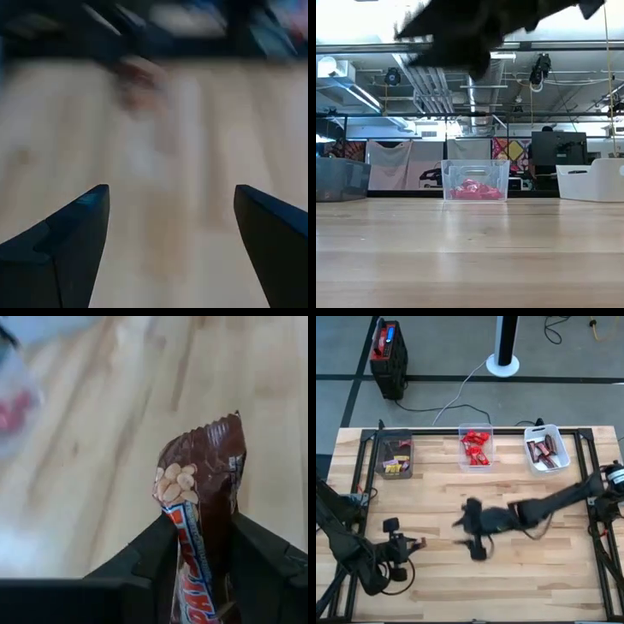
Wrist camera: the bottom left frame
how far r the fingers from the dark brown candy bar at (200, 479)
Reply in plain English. The distance from the fingertips to the dark brown candy bar at (200, 479) is 2.5 cm.
